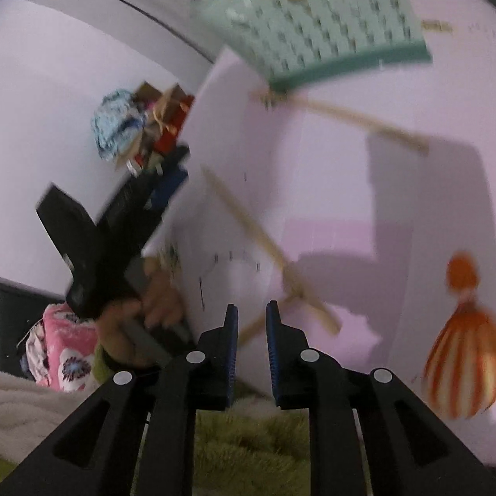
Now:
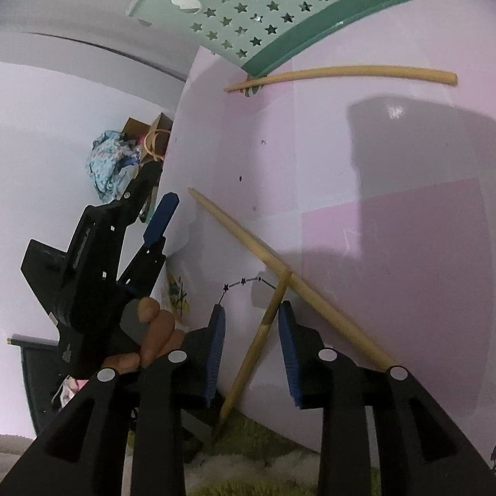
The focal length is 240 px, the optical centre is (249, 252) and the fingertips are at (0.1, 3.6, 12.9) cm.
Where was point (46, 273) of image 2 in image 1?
[64, 219]
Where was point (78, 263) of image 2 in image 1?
[115, 223]
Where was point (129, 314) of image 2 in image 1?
[135, 267]
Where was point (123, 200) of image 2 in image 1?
[156, 176]
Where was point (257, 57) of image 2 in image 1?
[283, 79]
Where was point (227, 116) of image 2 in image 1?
[246, 119]
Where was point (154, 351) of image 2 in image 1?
[152, 302]
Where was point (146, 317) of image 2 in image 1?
[149, 273]
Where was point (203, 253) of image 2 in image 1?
[206, 229]
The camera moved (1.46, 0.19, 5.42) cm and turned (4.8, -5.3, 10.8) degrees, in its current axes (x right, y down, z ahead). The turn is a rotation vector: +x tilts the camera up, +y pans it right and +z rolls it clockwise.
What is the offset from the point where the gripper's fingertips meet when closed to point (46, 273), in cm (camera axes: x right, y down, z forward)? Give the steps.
Same point in image 1: (64, 219)
Lens distortion: too large to triangulate
Estimated depth ~ 13.0 cm
Right of the camera ~ -15.1 cm
Down from the camera ~ 1.5 cm
Offset = (right, down, depth) - fingertips = (-15.1, 1.5, 13.0) - (0.1, 3.6, 12.9) = (-15.2, -2.1, 0.1) cm
Between the fingers? no
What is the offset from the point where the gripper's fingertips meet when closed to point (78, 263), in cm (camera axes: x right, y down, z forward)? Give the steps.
Same point in image 1: (115, 223)
Lens distortion: too large to triangulate
Estimated depth ~ 11.7 cm
Right of the camera ~ -10.3 cm
Down from the camera ~ 0.6 cm
Offset = (right, down, depth) - fingertips = (-10.3, 0.6, 11.7) - (0.1, 3.6, 12.9) = (-10.4, -3.0, -1.2) cm
Between the fingers? no
